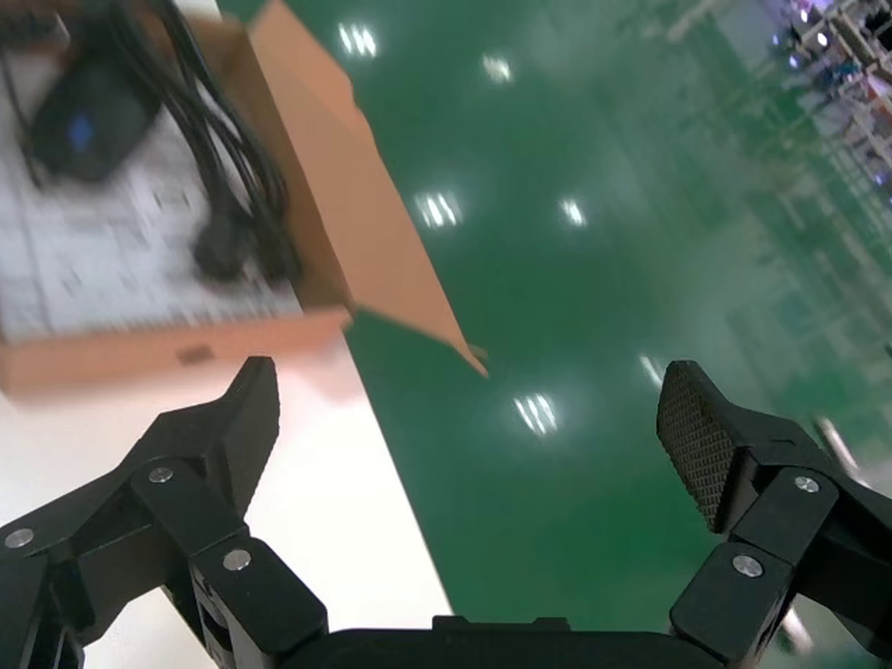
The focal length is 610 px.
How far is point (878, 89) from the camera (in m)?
3.623
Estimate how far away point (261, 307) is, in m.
0.374
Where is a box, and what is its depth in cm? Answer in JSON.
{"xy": [343, 223], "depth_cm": 43.2}
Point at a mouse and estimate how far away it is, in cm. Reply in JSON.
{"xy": [98, 112], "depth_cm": 34.9}
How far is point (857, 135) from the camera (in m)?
3.650
